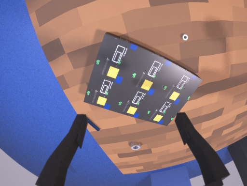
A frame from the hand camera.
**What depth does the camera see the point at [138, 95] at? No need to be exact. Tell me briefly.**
About 0.23 m.

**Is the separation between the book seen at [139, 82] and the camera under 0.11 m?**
no

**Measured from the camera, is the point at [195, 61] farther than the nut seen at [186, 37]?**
yes

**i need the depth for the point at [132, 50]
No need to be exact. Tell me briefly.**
Maybe 0.18 m.

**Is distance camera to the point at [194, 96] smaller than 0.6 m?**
yes

